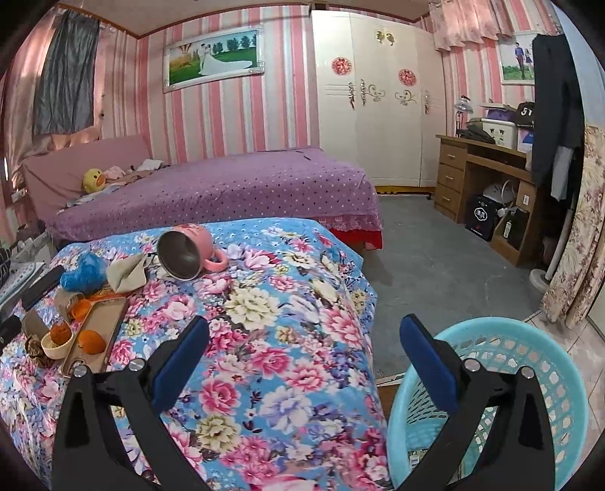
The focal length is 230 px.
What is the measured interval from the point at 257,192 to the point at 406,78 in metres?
2.281

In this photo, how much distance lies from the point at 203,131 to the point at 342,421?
310.4 centimetres

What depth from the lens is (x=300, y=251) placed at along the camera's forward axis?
35.9cm

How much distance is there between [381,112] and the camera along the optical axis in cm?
204.6

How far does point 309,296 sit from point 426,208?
2.208 metres

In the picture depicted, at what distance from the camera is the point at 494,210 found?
1.305 meters

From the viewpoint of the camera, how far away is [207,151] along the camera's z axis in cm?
260.1

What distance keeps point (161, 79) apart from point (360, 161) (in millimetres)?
2777

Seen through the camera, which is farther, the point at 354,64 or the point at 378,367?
the point at 354,64

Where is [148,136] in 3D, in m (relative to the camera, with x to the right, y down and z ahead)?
(-2.070, -1.498, 2.353)

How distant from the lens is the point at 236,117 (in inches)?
96.70

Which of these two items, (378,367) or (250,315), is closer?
(250,315)

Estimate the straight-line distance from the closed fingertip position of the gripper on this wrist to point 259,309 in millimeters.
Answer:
131

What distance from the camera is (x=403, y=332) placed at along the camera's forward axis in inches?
4.11

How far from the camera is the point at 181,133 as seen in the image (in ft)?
7.994

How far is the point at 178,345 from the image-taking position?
81mm

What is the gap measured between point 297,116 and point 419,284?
2420 mm

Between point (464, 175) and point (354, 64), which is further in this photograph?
point (354, 64)

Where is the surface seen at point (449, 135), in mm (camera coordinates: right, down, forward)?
(1765, -1368, 2165)

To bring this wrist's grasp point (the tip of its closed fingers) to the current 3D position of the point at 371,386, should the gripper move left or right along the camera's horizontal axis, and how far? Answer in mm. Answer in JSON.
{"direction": "right", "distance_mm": 58}

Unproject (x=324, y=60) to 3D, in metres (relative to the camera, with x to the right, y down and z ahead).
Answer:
(0.212, -1.868, 1.752)

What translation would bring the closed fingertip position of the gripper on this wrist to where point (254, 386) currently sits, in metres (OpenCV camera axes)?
(-0.041, 0.078, 0.037)

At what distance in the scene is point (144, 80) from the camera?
194.2 cm

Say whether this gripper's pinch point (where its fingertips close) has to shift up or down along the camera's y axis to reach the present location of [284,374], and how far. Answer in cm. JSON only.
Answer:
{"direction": "down", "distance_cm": 7.1}

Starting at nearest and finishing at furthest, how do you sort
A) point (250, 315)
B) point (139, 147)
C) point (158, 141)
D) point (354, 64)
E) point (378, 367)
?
point (250, 315) → point (378, 367) → point (354, 64) → point (139, 147) → point (158, 141)

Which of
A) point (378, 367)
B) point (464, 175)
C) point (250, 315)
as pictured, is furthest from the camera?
point (464, 175)

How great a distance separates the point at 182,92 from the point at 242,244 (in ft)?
9.902
